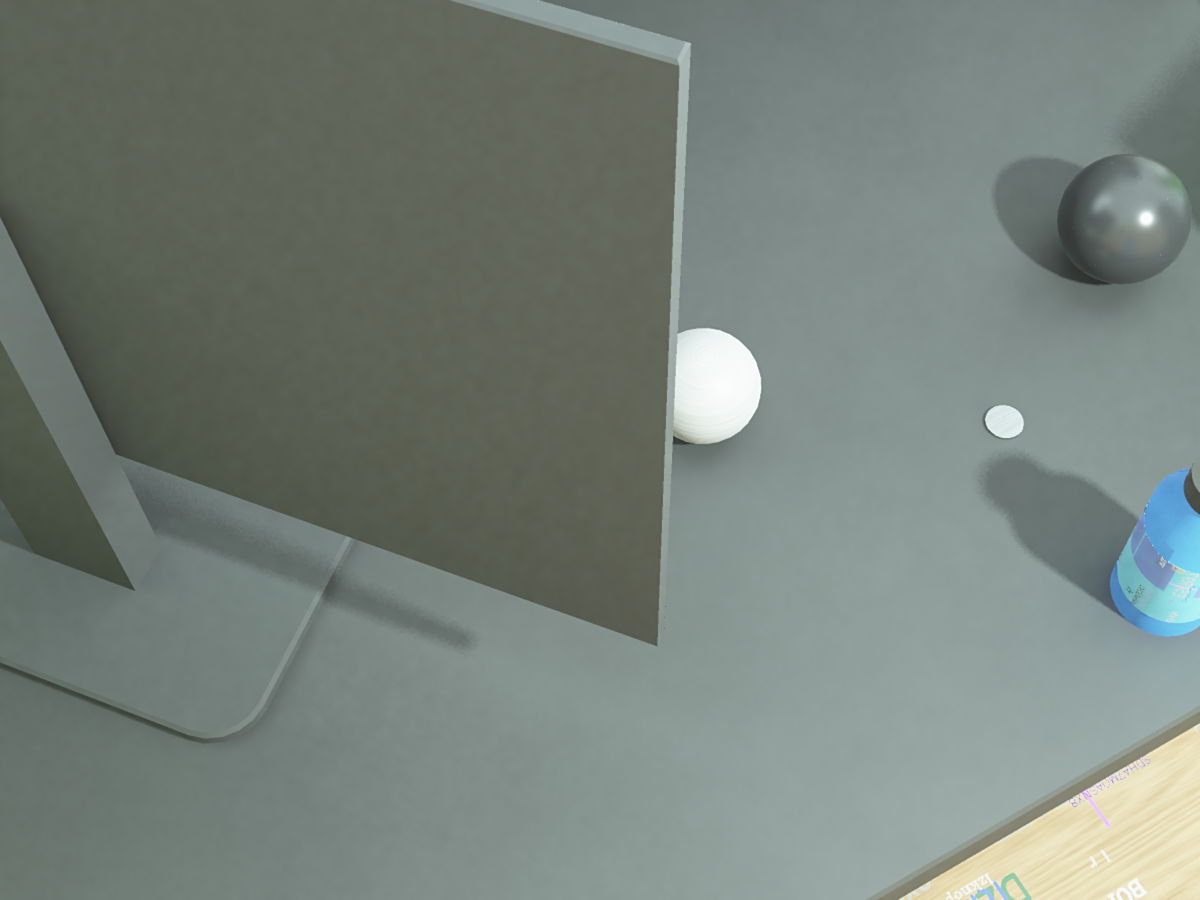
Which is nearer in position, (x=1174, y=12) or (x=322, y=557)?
(x=322, y=557)

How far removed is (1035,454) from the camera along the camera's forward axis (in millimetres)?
888

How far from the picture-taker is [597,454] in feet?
2.024

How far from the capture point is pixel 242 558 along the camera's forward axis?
852 millimetres

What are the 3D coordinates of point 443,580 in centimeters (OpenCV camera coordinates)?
(-7.5, 6.3, 85.6)

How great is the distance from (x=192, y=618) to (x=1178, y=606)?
455 millimetres

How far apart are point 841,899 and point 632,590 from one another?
0.185 meters

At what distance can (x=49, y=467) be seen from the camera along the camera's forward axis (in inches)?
29.59

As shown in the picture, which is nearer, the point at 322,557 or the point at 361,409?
the point at 361,409

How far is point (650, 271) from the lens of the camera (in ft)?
1.686

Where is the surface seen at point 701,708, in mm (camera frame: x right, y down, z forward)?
(47, 119, 821)

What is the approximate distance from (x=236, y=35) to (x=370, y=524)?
28.7 centimetres

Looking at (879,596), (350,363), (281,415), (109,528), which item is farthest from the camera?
(879,596)

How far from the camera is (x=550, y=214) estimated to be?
1.671ft

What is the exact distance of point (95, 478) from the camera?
0.769m

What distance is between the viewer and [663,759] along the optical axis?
80.9cm

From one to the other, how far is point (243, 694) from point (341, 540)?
8.8 cm
